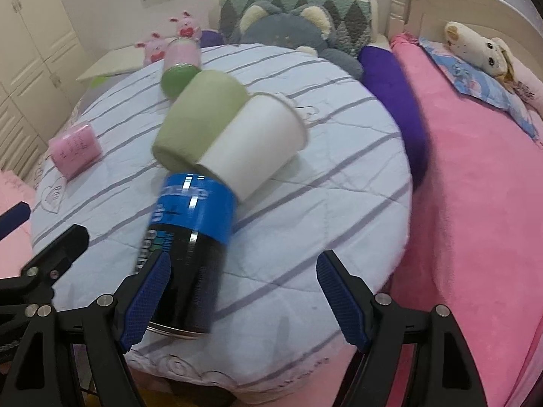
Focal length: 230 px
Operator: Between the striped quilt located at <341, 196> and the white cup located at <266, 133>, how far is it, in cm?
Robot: 9.1
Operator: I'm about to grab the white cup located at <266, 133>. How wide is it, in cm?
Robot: 5.8
